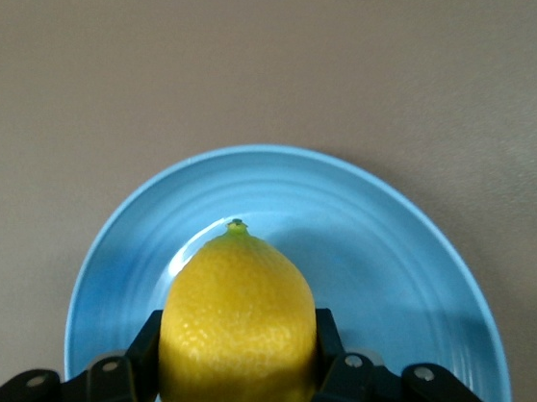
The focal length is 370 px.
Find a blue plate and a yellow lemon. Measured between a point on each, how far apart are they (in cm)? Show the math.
Blue plate: pixel (404, 297), depth ≈ 15.5 cm
Yellow lemon: pixel (238, 331), depth ≈ 11.7 cm
Offset in the image plane ≈ 6.7 cm
Depth offset = 15.5 - 11.7 = 3.8 cm
Distance = √(offset in the image plane² + depth offset²) = √(6.7² + 3.8²) = 7.7 cm
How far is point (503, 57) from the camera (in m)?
0.161
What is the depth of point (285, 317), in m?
0.123
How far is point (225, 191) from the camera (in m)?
0.174
